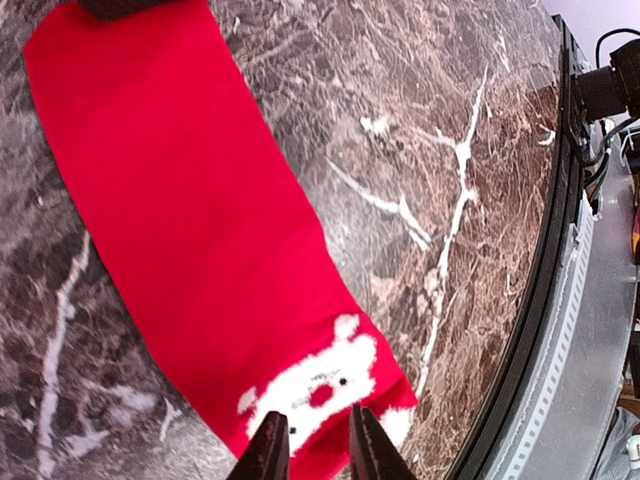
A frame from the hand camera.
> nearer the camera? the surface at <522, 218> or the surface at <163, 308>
surface at <163, 308>
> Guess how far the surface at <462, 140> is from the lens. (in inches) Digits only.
7.7
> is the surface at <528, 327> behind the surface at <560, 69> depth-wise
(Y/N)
N
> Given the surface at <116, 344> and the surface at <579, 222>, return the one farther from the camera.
surface at <579, 222>
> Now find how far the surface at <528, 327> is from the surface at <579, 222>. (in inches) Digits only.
6.3
